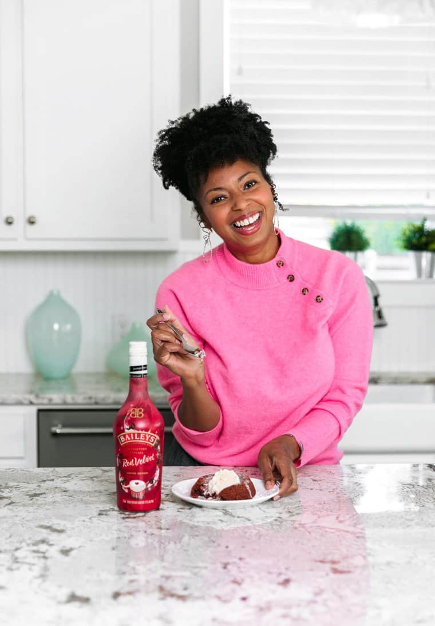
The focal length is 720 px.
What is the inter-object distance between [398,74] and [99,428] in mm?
1935

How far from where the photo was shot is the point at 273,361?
5.42ft

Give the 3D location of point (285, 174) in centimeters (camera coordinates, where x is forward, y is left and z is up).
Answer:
(309, -29, 59)

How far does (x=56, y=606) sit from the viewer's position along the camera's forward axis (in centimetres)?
79

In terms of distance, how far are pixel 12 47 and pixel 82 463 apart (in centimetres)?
152

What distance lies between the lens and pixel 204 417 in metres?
1.61

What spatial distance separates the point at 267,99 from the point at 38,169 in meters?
1.04

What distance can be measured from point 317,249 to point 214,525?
0.92 m

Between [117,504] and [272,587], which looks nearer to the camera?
[272,587]

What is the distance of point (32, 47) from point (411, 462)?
78.7 inches

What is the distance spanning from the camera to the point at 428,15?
9.96ft

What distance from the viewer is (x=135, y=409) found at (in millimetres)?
1059

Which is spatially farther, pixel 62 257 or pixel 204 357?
pixel 62 257

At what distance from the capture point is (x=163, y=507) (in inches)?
44.5

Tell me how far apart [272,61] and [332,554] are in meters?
2.53

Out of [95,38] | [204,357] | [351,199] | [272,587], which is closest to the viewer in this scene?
[272,587]

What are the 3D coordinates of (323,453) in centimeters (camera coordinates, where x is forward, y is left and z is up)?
(165, -24, -32)

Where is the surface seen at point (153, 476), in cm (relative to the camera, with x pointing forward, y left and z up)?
(109, 10, -25)

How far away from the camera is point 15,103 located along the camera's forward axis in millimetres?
2633

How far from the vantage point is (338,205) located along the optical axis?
3.10 meters

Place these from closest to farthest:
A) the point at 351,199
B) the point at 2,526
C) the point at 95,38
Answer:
the point at 2,526
the point at 95,38
the point at 351,199

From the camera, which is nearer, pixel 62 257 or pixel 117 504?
pixel 117 504

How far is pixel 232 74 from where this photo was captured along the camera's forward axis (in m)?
3.04
